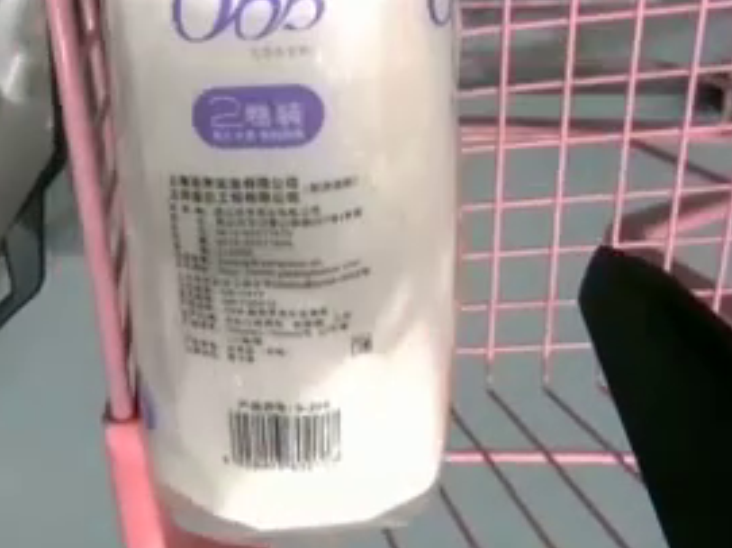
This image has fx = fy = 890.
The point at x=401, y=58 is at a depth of 6.6in.
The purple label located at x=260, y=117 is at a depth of 6.4in.
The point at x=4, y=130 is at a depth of 26.1in.
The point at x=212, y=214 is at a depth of 6.8in.
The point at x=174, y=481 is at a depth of 8.4in.
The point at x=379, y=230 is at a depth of 7.1in.
